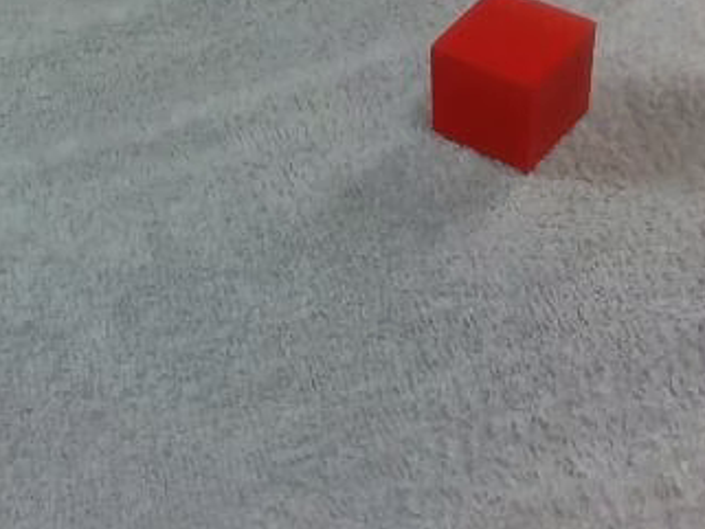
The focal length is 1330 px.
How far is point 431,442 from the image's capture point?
0.371 meters

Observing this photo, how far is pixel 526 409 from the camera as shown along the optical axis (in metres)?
0.376

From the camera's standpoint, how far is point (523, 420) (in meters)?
0.374

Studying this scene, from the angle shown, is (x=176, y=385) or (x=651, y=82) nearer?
(x=176, y=385)

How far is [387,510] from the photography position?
0.358m

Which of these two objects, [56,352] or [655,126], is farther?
[655,126]

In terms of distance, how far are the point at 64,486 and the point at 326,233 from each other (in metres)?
0.115

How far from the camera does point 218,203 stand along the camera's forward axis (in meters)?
0.436

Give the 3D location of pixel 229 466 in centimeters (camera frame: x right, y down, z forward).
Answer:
(-3.4, 5.6, 37.0)

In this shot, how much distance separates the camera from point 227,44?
0.488 metres

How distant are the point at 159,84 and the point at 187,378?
0.435 ft

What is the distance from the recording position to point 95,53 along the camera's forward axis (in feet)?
1.606

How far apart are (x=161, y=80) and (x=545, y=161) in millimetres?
141

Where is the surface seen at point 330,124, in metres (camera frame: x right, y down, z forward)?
(-0.007, -0.048, 0.456)

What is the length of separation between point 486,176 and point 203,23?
132 millimetres

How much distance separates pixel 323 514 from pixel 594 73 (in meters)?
0.192

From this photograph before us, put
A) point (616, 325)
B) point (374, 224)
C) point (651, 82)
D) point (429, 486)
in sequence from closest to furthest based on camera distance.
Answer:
point (429, 486), point (616, 325), point (374, 224), point (651, 82)

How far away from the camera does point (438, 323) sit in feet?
1.304

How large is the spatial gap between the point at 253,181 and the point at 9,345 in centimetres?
9.7

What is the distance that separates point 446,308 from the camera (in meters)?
0.401

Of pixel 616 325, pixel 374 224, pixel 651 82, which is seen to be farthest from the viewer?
pixel 651 82

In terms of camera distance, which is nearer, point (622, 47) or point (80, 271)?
point (80, 271)

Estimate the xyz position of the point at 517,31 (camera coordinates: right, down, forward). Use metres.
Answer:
(0.052, -0.074, 0.426)
